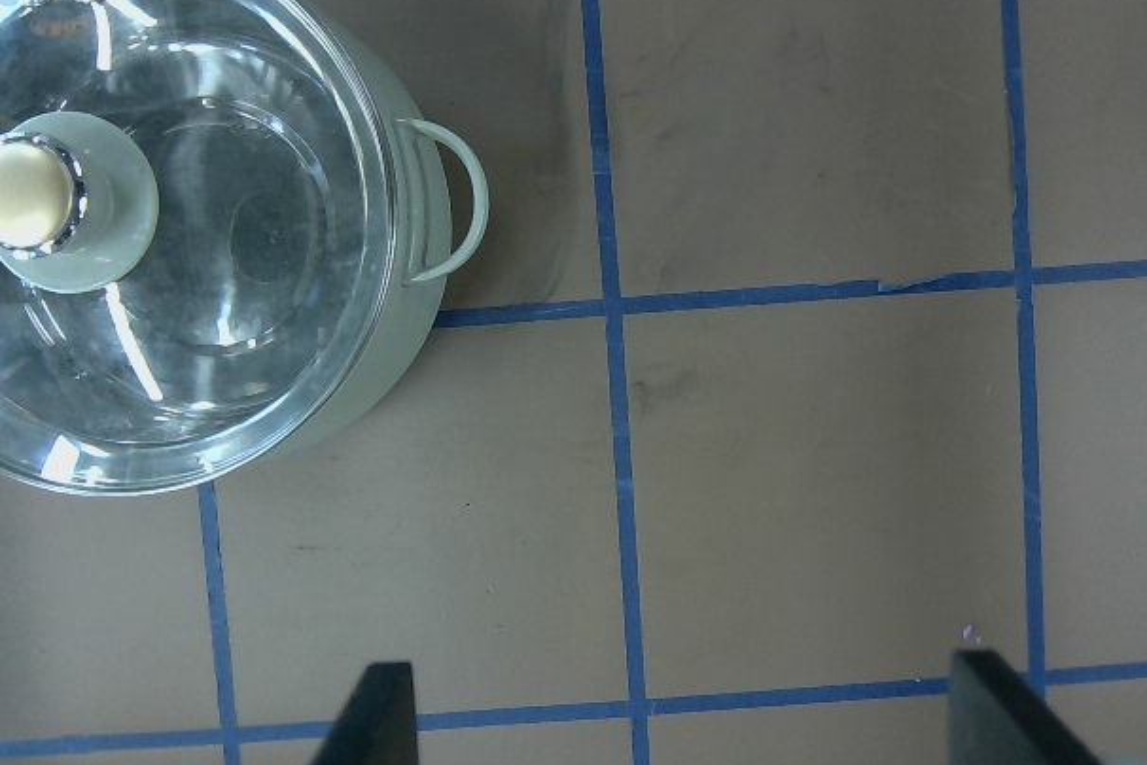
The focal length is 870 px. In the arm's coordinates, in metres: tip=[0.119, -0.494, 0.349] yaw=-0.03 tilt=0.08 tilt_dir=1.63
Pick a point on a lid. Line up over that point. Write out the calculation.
Lid: pixel (199, 222)
Spot straight below the gripper: (638, 444)
Error right in the image ≈ -0.225 m
Error up in the image ≈ 0.125 m
Image right, in the arm's axes = (cos(yaw), sin(yaw)) = (cos(-0.03), sin(-0.03)) = (1.000, -0.030)
Image up, in the arm's axes = (-sin(yaw), cos(yaw)) = (0.030, 1.000)
Move = error right · image right + error up · image up = -0.225 · (1.000, -0.030) + 0.125 · (0.030, 1.000) = (-0.221, 0.132) m
Goal = tip + move = (0.119, -0.494) + (-0.221, 0.132) = (-0.102, -0.362) m
Distance to move = √((-0.221)² + 0.132²) = 0.257 m
Already lined up (within 0.02 m)? 0.257 ≥ 0.02, so no
